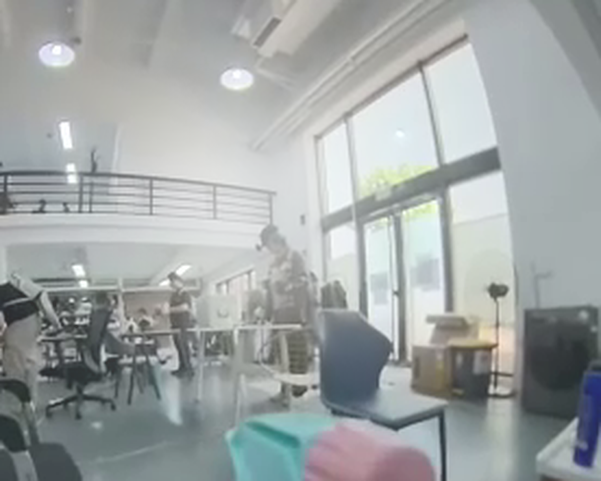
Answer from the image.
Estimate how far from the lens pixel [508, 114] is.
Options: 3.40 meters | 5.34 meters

3.40 meters

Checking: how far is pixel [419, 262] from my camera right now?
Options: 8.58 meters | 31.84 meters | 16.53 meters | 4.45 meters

4.45 meters

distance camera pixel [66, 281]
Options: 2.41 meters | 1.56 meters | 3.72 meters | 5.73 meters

5.73 meters

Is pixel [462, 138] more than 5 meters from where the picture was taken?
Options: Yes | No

No

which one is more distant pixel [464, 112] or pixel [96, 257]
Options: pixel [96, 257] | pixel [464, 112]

pixel [96, 257]

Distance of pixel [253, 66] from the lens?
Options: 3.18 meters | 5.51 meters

5.51 meters

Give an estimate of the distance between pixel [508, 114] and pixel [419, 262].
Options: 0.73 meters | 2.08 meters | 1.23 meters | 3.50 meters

2.08 meters

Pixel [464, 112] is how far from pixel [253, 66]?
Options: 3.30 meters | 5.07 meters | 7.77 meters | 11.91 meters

3.30 meters

